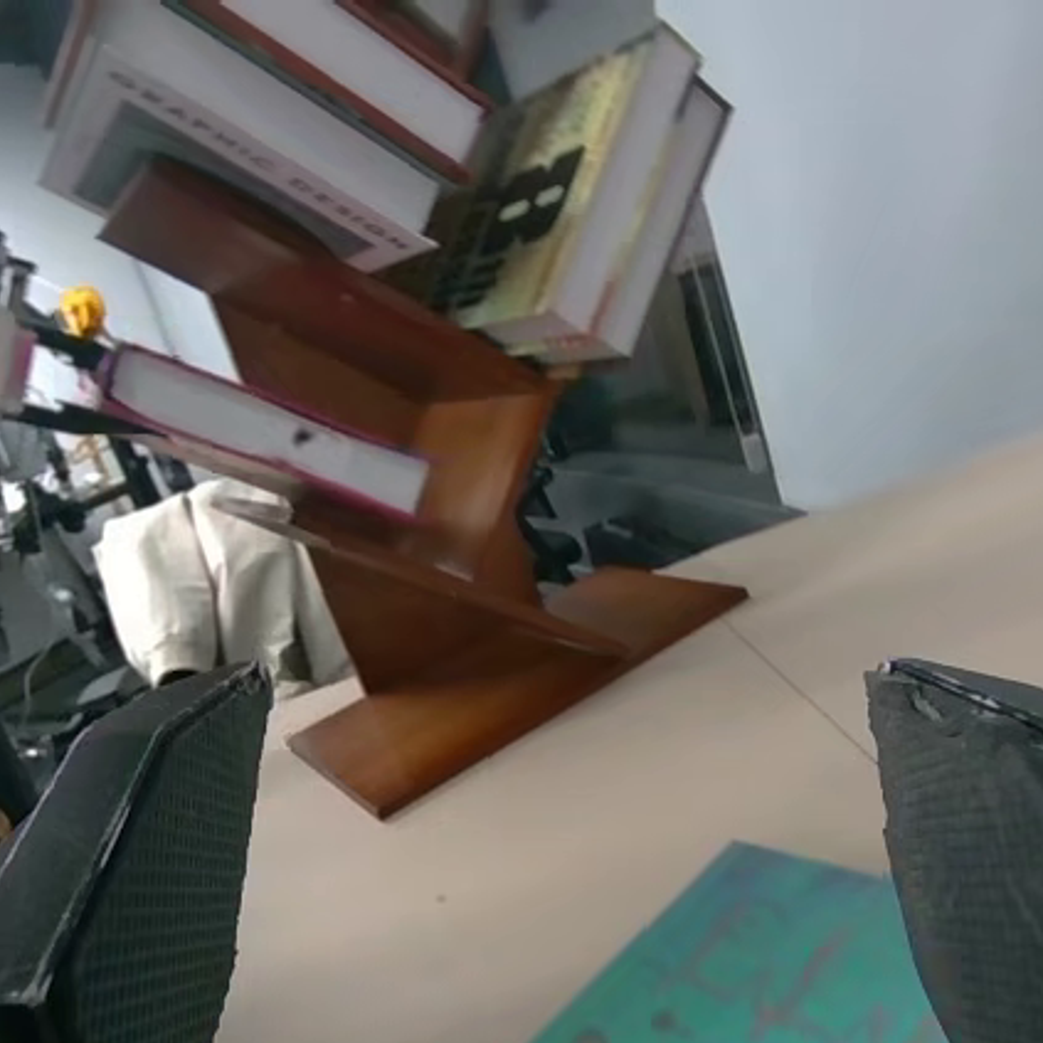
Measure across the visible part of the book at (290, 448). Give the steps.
Physical span ≈ 16.5 cm
Edges: (98, 379), (421, 495)
Span in the image = √((421 − 98)² + (495 − 379)²) = 343 px
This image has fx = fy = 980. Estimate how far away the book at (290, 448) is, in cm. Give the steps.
Depth = focal length × physical span / span in the image = 980 × 16.5 / 343 = 47.1 cm
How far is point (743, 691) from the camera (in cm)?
55.2
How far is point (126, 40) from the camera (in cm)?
37.5
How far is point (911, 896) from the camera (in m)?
0.092
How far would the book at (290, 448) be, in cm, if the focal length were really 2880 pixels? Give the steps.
Depth = focal length × physical span / span in the image = 2880 × 16.5 / 343 = 138.5 cm
